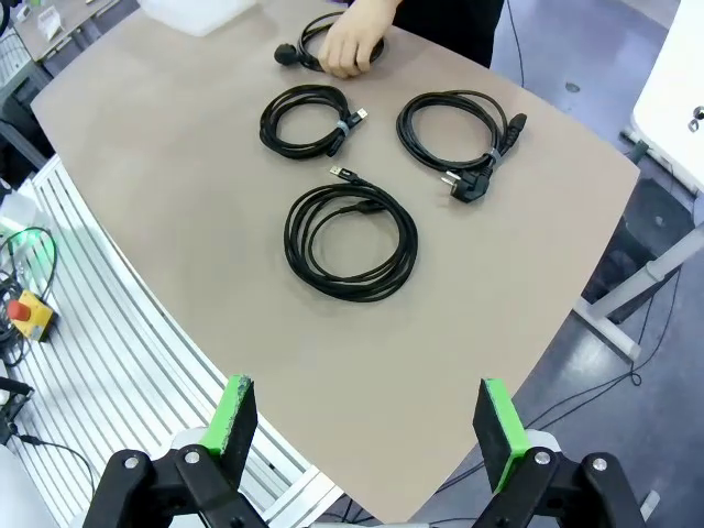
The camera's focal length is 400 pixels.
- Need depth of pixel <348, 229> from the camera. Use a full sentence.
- The camera is separated from pixel <348, 229> by 485 mm.
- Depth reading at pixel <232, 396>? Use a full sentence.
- The distance from the camera to pixel <232, 396> comes out to 117 mm.
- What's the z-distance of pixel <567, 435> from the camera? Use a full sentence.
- Pixel <567, 435> appears at a camera distance of 1165 mm.
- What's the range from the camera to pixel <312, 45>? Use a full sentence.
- From the lens, pixel <312, 45> is about 626 mm away.
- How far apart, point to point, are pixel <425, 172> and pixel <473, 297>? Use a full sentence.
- The straight-line distance between pixel <425, 172> and pixel <473, 297> is 179 mm.
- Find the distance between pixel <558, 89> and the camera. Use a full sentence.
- The scene depth at pixel <558, 89> is 1679 mm.
